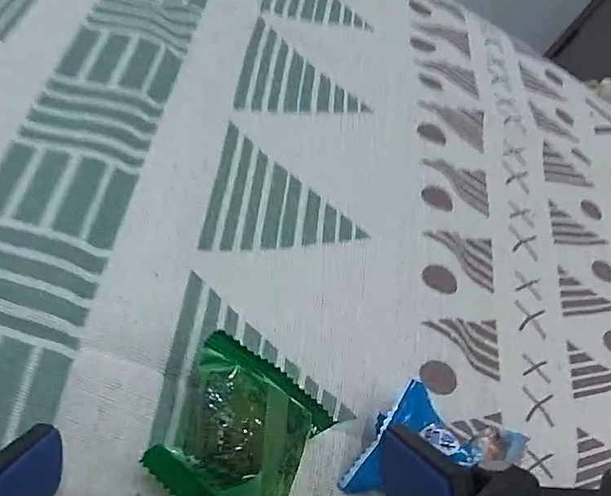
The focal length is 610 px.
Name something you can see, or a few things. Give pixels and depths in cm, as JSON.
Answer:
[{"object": "patterned bedspread", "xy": [82, 136], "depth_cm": 22.6}, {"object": "green snack packet", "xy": [239, 453], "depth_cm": 16.1}]

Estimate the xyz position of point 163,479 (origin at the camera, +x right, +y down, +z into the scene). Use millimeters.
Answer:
(-38, 64, 156)

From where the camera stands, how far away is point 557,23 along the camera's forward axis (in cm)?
136.7

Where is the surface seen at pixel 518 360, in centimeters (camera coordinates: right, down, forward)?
(9.7, 4.9, 26.0)

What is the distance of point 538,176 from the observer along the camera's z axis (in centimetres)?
34.3

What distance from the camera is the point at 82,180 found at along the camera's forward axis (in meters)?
0.21

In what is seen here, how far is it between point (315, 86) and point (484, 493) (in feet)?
0.80

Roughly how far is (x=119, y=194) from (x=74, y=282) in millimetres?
42

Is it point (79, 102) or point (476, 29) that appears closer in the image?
point (79, 102)

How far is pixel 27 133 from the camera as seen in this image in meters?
0.22

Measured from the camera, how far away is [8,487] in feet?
0.33

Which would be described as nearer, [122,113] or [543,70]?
[122,113]

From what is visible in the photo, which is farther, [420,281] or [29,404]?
[420,281]

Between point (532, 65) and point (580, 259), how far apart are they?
0.598ft

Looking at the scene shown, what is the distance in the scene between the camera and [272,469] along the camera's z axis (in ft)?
0.54

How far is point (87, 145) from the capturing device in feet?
0.74

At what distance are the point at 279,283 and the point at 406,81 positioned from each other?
170 mm

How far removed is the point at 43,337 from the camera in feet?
0.57
